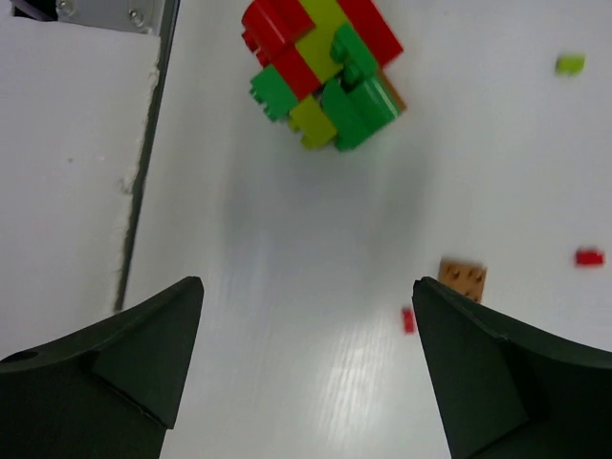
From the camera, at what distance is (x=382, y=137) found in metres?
0.287

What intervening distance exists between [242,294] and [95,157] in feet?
0.536

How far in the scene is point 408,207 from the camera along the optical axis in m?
0.285

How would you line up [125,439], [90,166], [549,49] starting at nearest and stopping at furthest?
[125,439]
[549,49]
[90,166]

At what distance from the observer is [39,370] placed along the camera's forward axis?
65 millimetres

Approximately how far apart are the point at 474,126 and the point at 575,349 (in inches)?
9.31

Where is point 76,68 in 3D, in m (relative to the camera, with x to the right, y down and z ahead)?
(-0.193, -0.135, 0.303)

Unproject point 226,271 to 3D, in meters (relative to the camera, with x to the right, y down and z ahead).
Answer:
(-0.069, 0.029, 0.298)

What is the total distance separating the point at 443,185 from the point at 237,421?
0.803ft

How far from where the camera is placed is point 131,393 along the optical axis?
9.3 centimetres

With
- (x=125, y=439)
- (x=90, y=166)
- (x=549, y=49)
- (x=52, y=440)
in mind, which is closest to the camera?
(x=52, y=440)

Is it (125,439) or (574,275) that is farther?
(574,275)

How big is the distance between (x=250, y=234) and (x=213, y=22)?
17.2 centimetres

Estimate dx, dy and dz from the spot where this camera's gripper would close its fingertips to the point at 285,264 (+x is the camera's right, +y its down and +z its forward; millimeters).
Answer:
(-19, 2, 145)

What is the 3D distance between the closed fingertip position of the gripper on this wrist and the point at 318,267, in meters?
0.143

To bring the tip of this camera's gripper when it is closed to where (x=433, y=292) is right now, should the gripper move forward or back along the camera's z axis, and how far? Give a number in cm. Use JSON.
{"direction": "back", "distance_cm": 2.3}

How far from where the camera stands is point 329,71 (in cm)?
24.9

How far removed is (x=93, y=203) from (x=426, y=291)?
281mm

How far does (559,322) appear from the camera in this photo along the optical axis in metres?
0.276

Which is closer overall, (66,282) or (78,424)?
(78,424)

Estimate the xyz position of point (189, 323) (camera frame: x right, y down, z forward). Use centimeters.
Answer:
(-4.5, 3.3, 13.8)

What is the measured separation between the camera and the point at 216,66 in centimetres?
29.8

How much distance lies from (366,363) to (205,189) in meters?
0.186

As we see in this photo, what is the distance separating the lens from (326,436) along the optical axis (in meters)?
0.293

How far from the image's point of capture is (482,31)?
279 millimetres

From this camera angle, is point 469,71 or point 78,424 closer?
point 78,424

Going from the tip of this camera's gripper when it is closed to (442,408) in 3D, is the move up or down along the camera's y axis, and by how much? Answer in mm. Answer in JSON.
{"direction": "down", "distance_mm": 34}
